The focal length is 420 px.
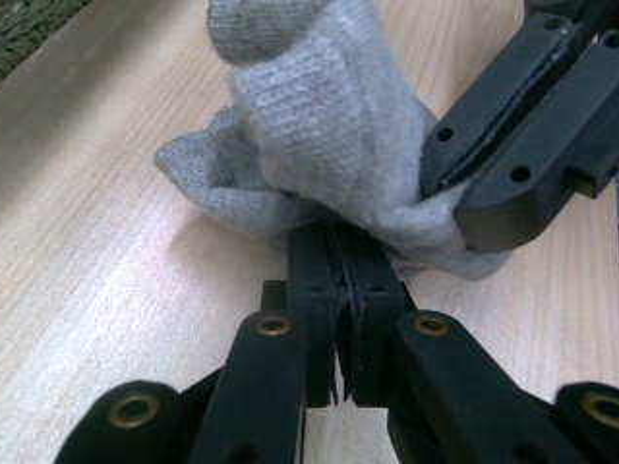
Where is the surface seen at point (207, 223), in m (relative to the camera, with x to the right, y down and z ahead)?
(-0.028, -0.002, 0.112)

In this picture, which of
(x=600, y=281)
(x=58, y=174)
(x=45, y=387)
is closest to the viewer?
(x=45, y=387)

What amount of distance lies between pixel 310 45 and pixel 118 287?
72mm

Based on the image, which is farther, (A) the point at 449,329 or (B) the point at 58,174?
(B) the point at 58,174

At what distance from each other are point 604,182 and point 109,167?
0.368 ft

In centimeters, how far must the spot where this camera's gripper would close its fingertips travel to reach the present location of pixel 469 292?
4.5

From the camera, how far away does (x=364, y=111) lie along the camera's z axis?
0.066 m

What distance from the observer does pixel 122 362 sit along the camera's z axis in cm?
9.2

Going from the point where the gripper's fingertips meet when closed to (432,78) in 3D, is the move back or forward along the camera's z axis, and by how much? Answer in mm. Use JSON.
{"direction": "forward", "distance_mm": 51}

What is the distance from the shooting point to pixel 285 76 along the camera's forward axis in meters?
0.060

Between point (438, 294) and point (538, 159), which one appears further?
point (438, 294)

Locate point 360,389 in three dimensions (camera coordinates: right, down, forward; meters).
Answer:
(0.008, 0.025, 0.066)

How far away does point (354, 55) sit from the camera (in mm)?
62

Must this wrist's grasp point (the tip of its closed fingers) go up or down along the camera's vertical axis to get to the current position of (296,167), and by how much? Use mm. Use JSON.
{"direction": "up", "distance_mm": 18}

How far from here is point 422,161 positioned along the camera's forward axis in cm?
8.1

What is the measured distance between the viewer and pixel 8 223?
0.098 metres

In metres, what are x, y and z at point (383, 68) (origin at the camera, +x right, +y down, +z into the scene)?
(0.012, -0.026, 0.066)

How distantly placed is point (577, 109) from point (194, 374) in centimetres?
9.1

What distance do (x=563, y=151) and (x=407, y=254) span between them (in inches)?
1.27

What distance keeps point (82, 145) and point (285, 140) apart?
7.6 centimetres

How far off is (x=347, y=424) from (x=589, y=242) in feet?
0.354

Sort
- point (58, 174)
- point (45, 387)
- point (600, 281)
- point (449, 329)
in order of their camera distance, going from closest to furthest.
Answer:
point (449, 329)
point (45, 387)
point (58, 174)
point (600, 281)

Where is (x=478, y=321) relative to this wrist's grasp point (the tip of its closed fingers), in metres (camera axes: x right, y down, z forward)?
(0.044, 0.018, 0.008)

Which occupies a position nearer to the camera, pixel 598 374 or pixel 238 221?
pixel 238 221

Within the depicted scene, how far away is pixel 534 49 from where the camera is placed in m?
0.079

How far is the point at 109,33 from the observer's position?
0.433 ft

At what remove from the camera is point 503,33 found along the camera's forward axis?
193 millimetres
